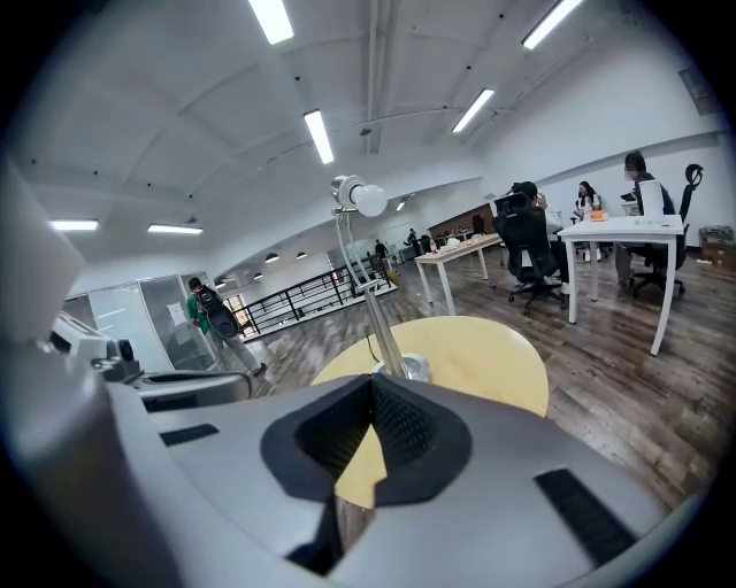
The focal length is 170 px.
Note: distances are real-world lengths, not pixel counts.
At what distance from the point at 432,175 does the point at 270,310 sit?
5710 millimetres

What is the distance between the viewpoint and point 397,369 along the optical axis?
1.185 feet

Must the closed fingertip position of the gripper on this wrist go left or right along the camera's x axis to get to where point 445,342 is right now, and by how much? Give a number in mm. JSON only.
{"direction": "right", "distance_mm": 228}

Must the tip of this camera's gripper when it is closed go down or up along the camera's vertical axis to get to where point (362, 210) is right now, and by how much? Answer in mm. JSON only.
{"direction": "up", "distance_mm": 183}

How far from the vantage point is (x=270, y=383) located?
1.879 metres

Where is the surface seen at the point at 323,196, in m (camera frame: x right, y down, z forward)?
(-1.064, -2.152, 3.664)

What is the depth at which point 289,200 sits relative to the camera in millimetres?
3595

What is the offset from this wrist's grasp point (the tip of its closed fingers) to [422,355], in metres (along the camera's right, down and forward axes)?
(0.157, 0.133, 0.356)

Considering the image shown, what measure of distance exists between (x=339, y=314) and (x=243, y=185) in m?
3.819

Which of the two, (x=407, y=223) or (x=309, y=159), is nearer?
(x=309, y=159)

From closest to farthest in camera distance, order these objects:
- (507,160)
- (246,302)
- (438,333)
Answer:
(438,333) < (507,160) < (246,302)

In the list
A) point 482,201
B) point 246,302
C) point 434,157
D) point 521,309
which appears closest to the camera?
point 521,309

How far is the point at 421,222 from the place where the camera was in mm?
5441

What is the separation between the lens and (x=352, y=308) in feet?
12.935

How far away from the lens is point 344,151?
3.264 meters

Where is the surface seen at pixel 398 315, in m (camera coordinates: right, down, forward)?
(0.442, 0.393, 2.631)

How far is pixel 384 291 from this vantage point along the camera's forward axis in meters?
4.201

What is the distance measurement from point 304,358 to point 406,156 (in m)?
4.742

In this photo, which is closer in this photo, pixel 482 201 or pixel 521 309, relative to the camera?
pixel 521 309

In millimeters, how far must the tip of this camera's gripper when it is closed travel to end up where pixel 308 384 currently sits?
1924

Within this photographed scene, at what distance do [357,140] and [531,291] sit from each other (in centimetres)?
410.1

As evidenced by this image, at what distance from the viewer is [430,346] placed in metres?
0.486

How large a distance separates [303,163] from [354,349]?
4.296 metres

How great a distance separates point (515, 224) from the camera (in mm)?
1232

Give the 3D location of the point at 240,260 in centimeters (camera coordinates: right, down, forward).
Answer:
(-332.3, -76.8, 384.8)

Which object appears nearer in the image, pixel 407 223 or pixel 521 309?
pixel 521 309

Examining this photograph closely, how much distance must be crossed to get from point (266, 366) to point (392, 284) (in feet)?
10.970
